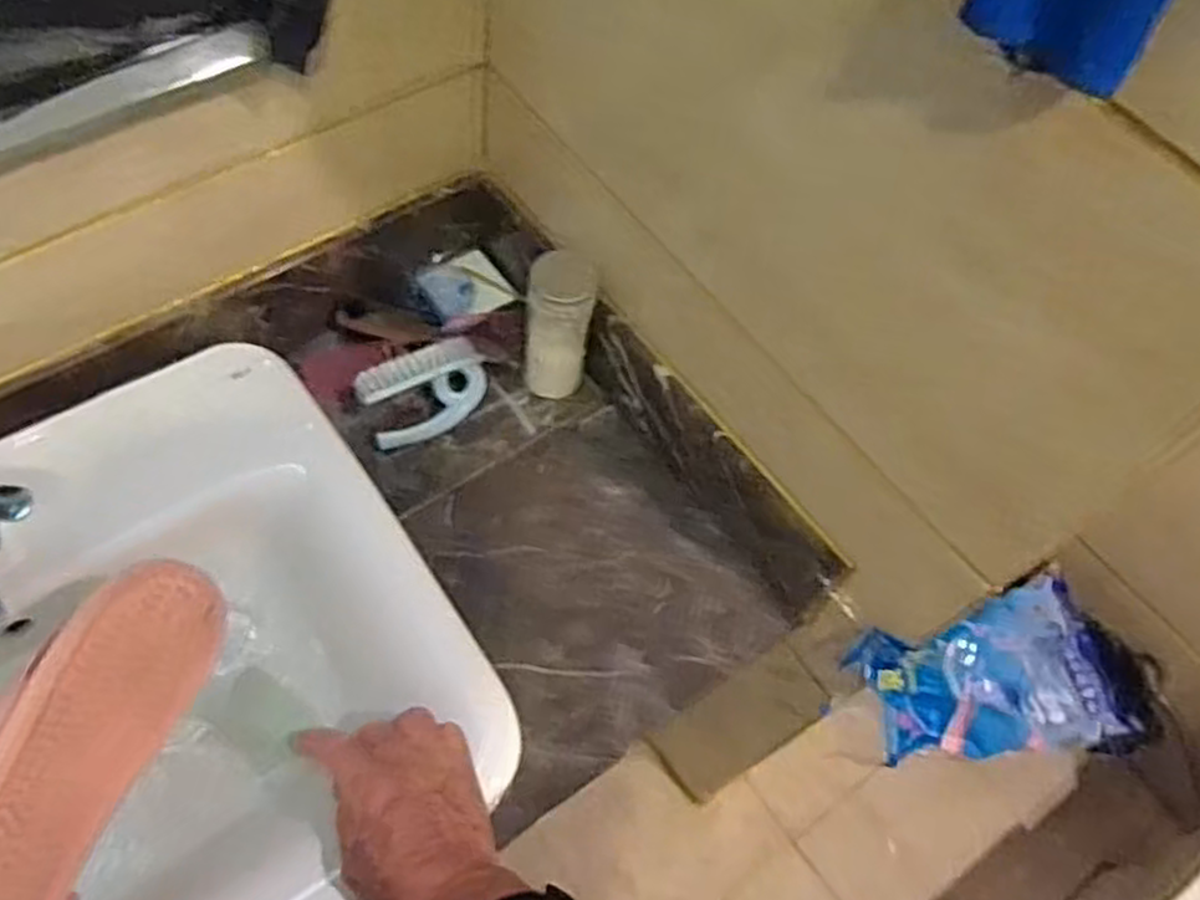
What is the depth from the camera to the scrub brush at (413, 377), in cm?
89.7
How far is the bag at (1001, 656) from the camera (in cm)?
78.3
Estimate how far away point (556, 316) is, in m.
0.855
